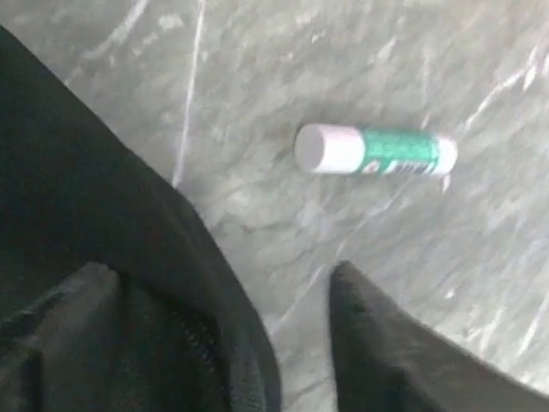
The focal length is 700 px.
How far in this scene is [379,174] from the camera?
1.054ft

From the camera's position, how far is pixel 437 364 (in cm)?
8.8

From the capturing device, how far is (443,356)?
92mm

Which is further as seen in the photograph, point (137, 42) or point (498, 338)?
point (498, 338)

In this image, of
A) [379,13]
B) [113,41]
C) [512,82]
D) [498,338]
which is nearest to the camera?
[113,41]

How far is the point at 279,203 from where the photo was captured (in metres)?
0.29

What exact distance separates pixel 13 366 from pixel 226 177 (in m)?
0.19

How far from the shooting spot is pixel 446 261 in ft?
1.22

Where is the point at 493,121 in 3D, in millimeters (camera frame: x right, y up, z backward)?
(112, 44, -359)

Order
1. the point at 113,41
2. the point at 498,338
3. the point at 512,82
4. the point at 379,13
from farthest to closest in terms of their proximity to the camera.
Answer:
the point at 498,338
the point at 512,82
the point at 379,13
the point at 113,41

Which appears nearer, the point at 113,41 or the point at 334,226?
the point at 113,41

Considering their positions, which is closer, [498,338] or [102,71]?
[102,71]

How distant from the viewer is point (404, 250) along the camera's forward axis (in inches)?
13.73

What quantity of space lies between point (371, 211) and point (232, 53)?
10.9 cm

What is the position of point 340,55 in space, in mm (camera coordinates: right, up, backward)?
(27, 62, -287)

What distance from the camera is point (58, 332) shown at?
97 mm

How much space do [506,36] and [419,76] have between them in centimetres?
6.1

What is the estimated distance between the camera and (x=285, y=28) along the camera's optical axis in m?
0.27

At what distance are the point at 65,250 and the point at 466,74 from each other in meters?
0.22

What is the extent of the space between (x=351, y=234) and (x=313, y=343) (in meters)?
0.06

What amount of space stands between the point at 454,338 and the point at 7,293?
277 mm

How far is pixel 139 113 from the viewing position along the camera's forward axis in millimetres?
242

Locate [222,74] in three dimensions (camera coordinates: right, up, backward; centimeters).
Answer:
(-1.9, 4.9, -25.7)
